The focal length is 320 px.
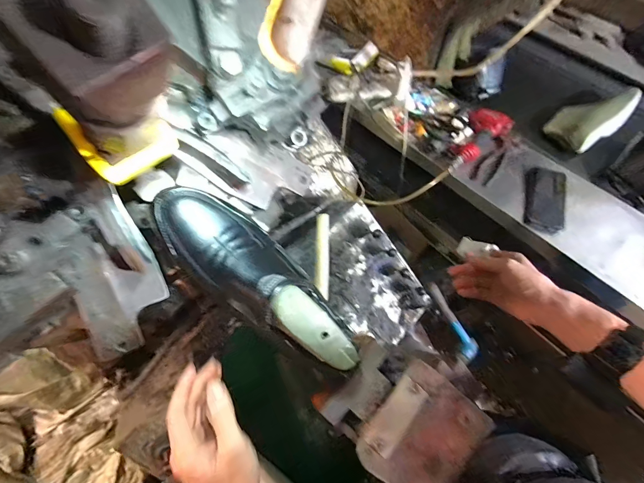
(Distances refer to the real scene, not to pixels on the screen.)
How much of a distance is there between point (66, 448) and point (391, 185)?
1.856m

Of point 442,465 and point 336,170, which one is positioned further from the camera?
point 336,170

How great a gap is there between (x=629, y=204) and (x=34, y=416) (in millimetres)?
2330

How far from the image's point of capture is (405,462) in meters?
0.359

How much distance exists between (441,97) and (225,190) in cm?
81.0

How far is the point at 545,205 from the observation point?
794mm

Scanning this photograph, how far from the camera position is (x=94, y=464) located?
129.3 centimetres

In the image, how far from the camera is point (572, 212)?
2.576 feet

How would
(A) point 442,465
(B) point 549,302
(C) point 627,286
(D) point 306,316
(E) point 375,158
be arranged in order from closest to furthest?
(D) point 306,316, (A) point 442,465, (B) point 549,302, (C) point 627,286, (E) point 375,158

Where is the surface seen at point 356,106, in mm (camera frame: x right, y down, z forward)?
(103, -402, 965)

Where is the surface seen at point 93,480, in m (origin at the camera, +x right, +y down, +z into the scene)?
(-0.905, 0.949, 1.284)

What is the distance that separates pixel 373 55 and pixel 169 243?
0.962 metres

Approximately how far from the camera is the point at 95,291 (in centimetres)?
34.7

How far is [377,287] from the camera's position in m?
0.816

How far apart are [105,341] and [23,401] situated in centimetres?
145.4

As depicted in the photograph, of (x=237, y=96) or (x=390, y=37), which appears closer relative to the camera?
(x=237, y=96)

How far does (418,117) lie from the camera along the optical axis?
905mm

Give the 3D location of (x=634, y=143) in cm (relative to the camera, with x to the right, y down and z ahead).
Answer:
(82.0, -25.7, 84.9)

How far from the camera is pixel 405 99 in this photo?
35.67 inches

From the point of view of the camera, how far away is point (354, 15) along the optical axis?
39.26 inches

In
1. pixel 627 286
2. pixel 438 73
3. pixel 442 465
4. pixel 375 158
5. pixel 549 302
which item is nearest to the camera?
pixel 442 465

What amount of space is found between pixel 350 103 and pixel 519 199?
52.2 cm

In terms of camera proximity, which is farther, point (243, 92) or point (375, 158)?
point (375, 158)
